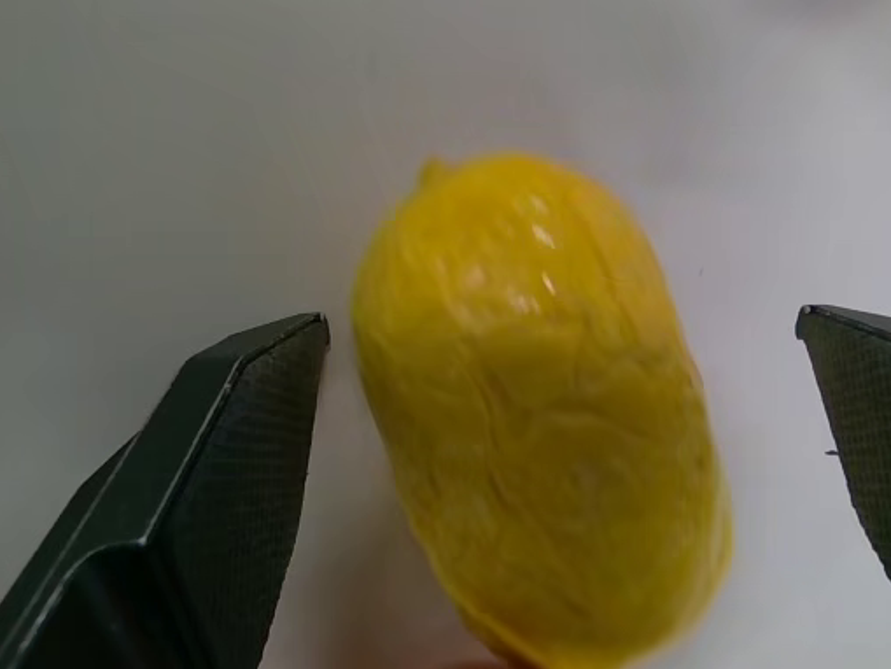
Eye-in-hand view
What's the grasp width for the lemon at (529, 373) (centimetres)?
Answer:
4.1 centimetres
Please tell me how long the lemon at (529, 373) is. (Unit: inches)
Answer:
2.7 inches
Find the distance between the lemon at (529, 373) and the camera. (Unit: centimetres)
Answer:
7.9 centimetres
